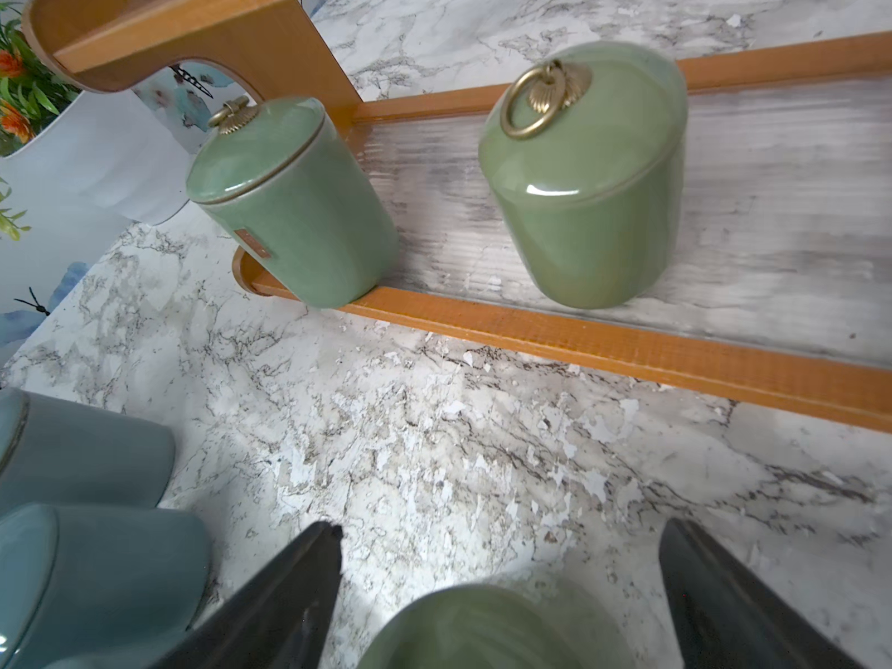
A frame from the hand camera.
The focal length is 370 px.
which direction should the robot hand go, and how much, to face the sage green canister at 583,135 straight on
Move the gripper 28 mm to the right and 87 mm up.
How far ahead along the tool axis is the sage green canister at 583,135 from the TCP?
Still 68 mm.
